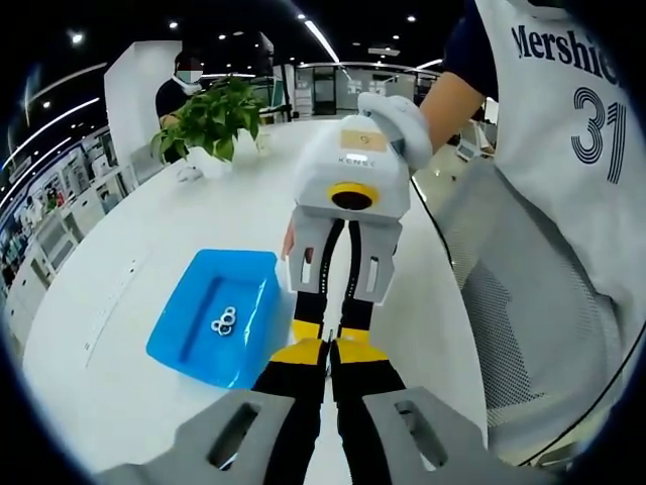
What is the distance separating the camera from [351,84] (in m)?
4.91

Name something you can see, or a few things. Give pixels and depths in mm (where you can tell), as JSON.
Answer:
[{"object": "washers", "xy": [223, 321], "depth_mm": 231}, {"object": "mesh chair", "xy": [505, 293]}, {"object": "potted plant", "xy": [207, 120], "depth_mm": 459}, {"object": "container", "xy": [191, 333], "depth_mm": 216}, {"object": "numbered jersey", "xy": [565, 151]}, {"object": "tweezers", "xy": [329, 342]}]

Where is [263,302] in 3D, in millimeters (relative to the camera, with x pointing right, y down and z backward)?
(-70, 64, -224)

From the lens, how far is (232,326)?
232 mm

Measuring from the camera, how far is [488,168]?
0.28 meters

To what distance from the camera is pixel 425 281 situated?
0.914 ft

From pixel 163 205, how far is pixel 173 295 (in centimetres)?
49.3

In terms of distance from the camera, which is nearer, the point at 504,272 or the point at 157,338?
the point at 157,338

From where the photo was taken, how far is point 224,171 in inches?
25.80

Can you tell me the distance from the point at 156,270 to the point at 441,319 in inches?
18.63

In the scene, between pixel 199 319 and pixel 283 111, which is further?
pixel 283 111

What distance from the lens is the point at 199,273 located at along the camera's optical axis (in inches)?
10.22

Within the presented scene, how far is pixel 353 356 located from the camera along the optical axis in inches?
3.44

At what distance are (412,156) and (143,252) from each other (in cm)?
52.4

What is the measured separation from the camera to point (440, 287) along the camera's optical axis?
0.27 metres

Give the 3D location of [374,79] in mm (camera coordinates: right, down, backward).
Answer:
(1392, -4757, -4682)

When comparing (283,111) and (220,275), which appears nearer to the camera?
(220,275)

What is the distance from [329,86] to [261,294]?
6736mm
